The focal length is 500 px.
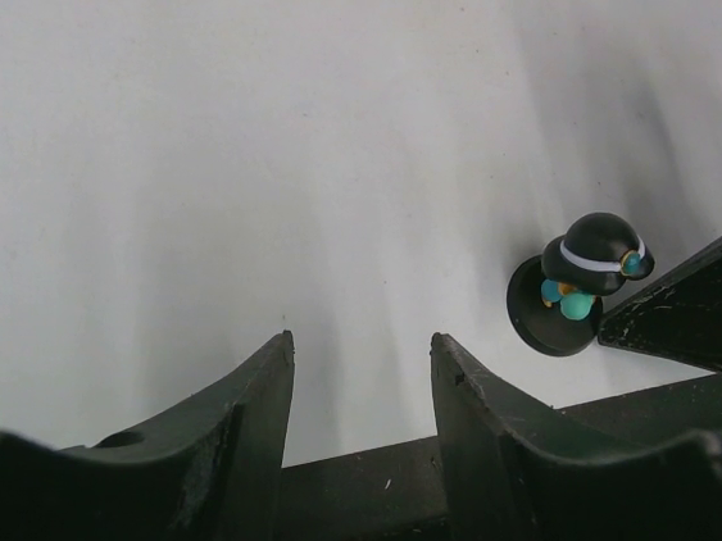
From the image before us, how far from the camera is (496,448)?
7.4 cm

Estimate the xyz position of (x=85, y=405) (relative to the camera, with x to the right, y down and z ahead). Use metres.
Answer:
(-0.101, 0.050, 0.182)

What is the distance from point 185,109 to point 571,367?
0.20 m

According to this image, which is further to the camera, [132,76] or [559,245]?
[132,76]

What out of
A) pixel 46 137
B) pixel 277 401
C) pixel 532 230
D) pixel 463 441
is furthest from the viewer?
pixel 532 230

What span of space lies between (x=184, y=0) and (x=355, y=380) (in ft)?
0.61

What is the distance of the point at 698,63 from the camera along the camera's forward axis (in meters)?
0.28

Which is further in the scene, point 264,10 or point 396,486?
point 264,10

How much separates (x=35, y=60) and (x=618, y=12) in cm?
29.1

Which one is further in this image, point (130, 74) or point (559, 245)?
point (130, 74)

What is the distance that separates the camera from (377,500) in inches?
7.77

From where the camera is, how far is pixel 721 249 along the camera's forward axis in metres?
0.18

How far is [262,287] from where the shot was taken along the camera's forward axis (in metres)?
0.20

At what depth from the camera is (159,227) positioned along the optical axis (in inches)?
7.98

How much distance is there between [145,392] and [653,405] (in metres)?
0.22

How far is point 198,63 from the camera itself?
224 millimetres

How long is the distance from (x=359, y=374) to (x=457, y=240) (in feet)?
0.24

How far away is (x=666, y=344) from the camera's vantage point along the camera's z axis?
200mm

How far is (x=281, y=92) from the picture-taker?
0.747 feet

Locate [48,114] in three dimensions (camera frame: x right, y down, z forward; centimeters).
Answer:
(-12.8, -6.3, 20.6)

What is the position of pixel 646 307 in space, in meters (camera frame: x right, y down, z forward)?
(0.117, 0.015, 0.203)

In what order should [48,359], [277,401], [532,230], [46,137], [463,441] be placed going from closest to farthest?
[463,441] < [277,401] < [48,359] < [46,137] < [532,230]

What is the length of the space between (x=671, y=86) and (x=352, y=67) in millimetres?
176
